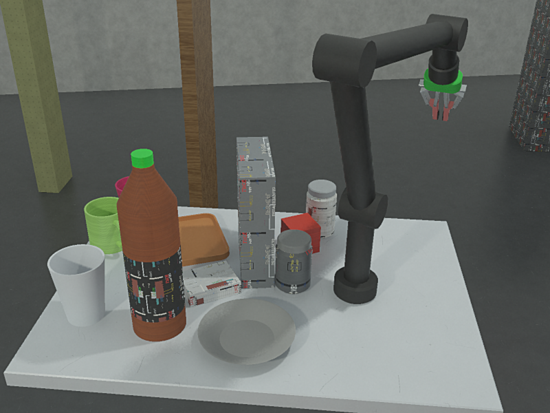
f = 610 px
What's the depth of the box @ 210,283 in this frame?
106.6 cm.
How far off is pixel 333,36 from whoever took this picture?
77.1 cm.
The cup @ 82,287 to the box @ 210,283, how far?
22.0 cm.
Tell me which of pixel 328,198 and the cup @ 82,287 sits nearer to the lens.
The cup @ 82,287.
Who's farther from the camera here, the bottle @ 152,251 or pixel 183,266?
Pixel 183,266.
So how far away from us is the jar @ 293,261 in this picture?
104.6 cm.
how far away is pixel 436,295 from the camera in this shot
108.9 cm.
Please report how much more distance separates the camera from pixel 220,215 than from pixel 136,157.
47.3 cm.
